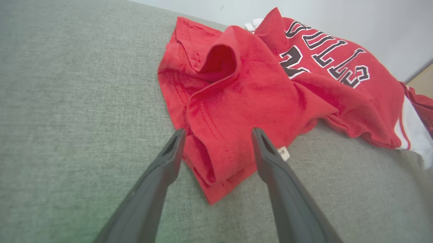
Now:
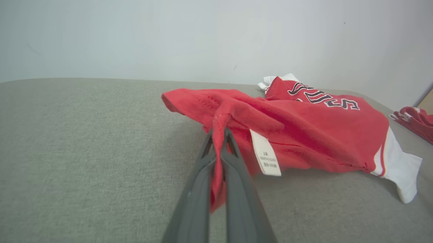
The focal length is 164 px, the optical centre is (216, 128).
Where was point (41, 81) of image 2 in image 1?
out of view
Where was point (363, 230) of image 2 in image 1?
[337, 200]
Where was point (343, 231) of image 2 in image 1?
[315, 199]
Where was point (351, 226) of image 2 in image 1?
[325, 194]
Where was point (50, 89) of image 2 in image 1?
out of view
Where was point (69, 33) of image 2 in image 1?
out of view
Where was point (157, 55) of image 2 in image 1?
out of view
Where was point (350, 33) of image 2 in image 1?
out of view
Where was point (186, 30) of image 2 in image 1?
out of view
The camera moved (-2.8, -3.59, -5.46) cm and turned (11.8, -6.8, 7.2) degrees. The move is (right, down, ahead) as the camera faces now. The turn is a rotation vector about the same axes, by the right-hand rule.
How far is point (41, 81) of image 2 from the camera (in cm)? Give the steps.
Match in image 1: out of view, so can't triangulate
Depth ~ 31.7 cm
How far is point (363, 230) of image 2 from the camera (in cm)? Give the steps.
Match in image 1: (337, 200)
Lens distortion: too large to triangulate
Depth ~ 16.6 cm
